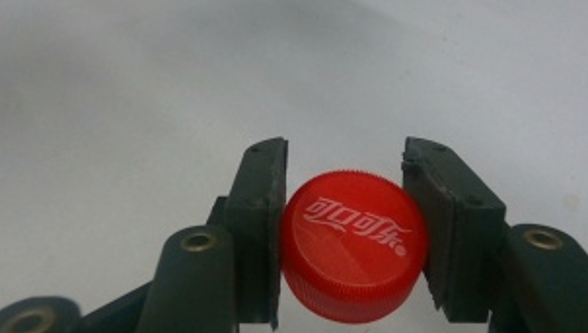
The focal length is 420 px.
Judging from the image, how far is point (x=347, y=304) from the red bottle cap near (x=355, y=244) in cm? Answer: approx. 1.1 cm
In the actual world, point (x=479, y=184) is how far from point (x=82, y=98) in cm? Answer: approx. 21.8 cm
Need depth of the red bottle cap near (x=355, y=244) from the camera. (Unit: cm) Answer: approx. 8.0 cm
